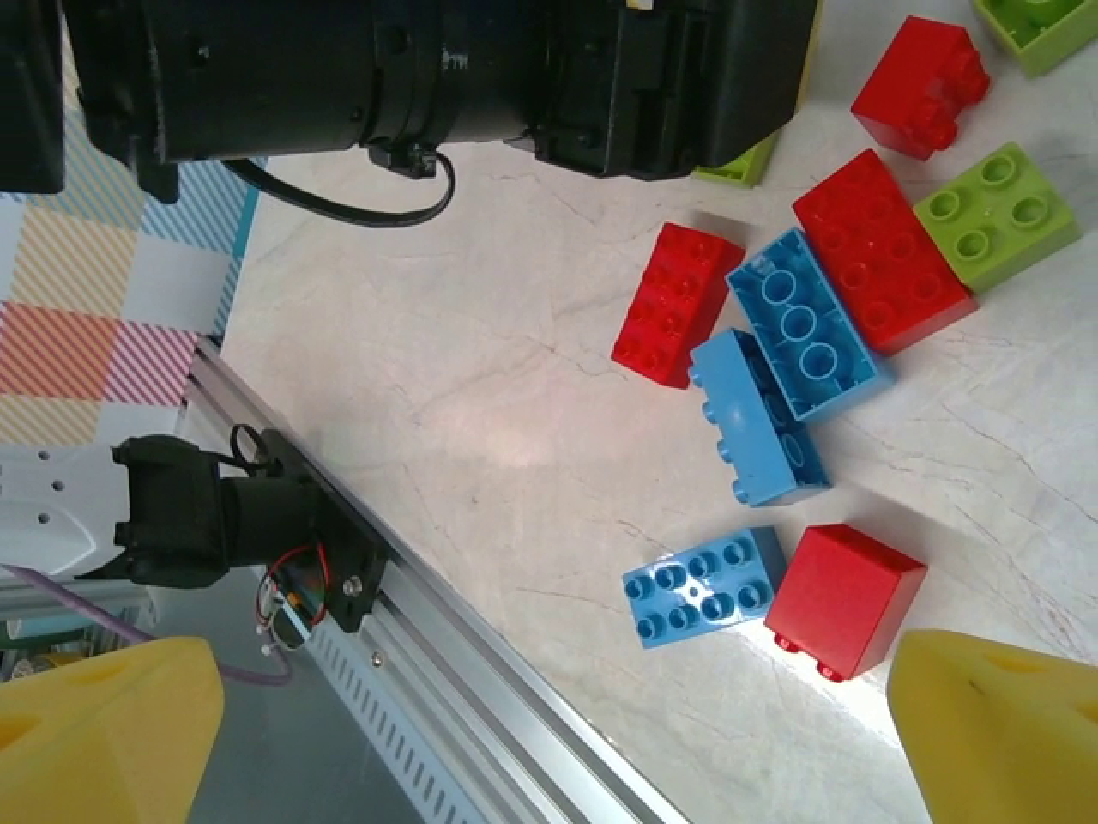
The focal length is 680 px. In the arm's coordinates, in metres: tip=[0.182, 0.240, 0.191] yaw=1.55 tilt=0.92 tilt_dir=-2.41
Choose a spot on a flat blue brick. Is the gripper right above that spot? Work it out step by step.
Flat blue brick: pixel (704, 589)
Going straight down, the gripper lands at: (885, 586)
Gap right in the picture ≈ -0.070 m
Gap up in the picture ≈ -0.005 m
Picture right, in the arm's axes = (cos(yaw), sin(yaw)) = (cos(1.55), sin(1.55)) = (0.021, 1.000)
Picture up, in the arm's axes = (-sin(yaw), cos(yaw)) = (-1.000, 0.021)
Move = gap right · picture right + gap up · picture up = -0.070 · (0.021, 1.000) + (-0.005) · (-1.000, 0.021) = (0.004, -0.070) m
New position = tip + move = (0.182, 0.240) + (0.004, -0.070) = (0.186, 0.170) m
Distance to move = √(0.004² + (-0.070)²) = 0.070 m
Lined up (within 0.02 m)? 0.070 ≥ 0.02, so no
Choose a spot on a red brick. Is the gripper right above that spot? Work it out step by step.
Red brick: pixel (844, 601)
Going straight down, the gripper lands at: (885, 586)
Gap right in the picture ≈ -0.013 m
Gap up in the picture ≈ -0.005 m
Picture right, in the arm's axes = (cos(yaw), sin(yaw)) = (cos(1.55), sin(1.55)) = (0.021, 1.000)
Picture up, in the arm's axes = (-sin(yaw), cos(yaw)) = (-1.000, 0.021)
Move = gap right · picture right + gap up · picture up = -0.013 · (0.021, 1.000) + (-0.005) · (-1.000, 0.021) = (0.005, -0.013) m
New position = tip + move = (0.182, 0.240) + (0.005, -0.013) = (0.187, 0.227) m
Distance to move = √(0.005² + (-0.013)²) = 0.014 m
Lined up (within 0.02 m)? 0.014 < 0.02, so yes
